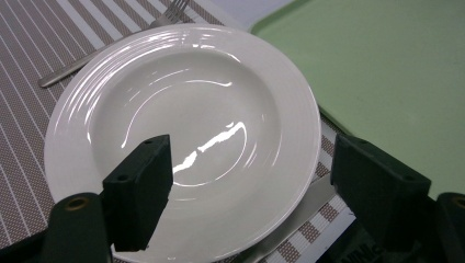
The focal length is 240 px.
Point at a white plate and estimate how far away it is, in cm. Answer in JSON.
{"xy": [195, 82], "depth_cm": 23.7}
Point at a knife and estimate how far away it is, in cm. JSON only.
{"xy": [320, 194], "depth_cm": 19.7}
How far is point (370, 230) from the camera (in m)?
0.075
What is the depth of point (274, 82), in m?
0.214
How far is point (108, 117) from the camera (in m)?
0.206
